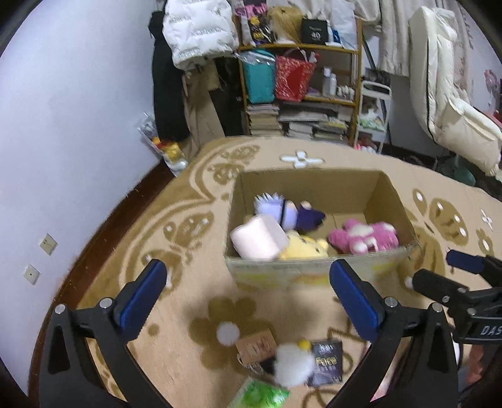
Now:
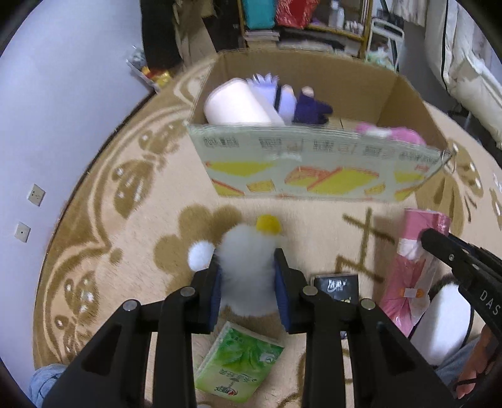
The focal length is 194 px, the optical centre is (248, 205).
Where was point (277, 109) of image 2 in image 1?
[282, 223]
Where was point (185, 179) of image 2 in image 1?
[210, 274]
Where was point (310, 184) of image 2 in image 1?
[307, 281]
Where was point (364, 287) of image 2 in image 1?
[350, 347]
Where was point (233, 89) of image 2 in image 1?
[254, 228]
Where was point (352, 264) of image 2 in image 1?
[340, 332]
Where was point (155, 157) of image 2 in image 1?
[181, 250]
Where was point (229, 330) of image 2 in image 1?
[251, 382]
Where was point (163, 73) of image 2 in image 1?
[172, 145]
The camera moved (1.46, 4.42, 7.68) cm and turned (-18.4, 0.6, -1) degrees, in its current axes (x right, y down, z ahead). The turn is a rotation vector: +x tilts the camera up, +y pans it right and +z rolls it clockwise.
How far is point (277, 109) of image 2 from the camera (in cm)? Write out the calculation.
Match in image 1: (282, 223)
Lens distortion: too large to triangulate
Depth: about 19.8 cm
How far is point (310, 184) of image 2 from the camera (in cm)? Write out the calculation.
Match in image 1: (307, 281)
Lens distortion: too large to triangulate
Depth: about 18.1 cm
